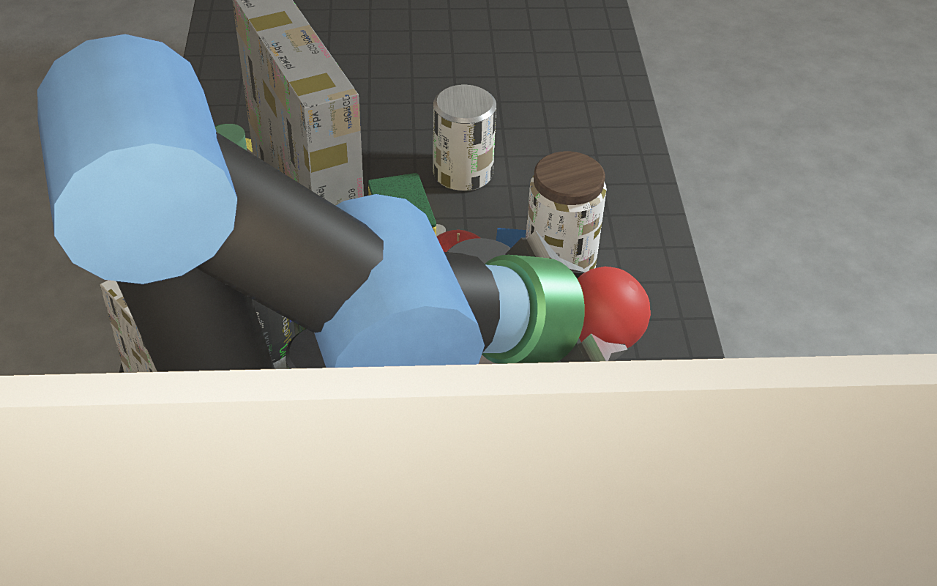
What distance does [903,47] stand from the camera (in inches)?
113.30

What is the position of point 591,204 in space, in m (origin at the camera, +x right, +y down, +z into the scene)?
(0.128, -0.093, 1.243)

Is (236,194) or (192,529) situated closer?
(192,529)

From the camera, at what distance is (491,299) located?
2.629 ft

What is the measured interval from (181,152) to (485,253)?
54.4 centimetres

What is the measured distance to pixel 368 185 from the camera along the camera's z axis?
1.410 meters

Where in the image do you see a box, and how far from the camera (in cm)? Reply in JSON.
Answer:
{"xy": [299, 100], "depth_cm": 112.6}

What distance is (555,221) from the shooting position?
1251mm

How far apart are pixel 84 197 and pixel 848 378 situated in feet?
1.343

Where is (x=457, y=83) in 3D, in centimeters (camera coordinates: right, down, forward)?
(-1.5, -28.2, 160.1)

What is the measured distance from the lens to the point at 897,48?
287.3cm

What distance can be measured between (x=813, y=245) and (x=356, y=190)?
1.406 m

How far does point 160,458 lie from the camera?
0.601 metres

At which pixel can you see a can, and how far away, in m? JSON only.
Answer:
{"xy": [463, 137], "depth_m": 1.381}

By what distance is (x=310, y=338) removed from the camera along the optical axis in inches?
44.03

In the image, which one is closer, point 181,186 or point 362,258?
point 181,186

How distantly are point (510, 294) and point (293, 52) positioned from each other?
47.4 cm

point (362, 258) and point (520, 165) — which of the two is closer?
point (362, 258)

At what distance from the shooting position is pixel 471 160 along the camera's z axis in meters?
1.406
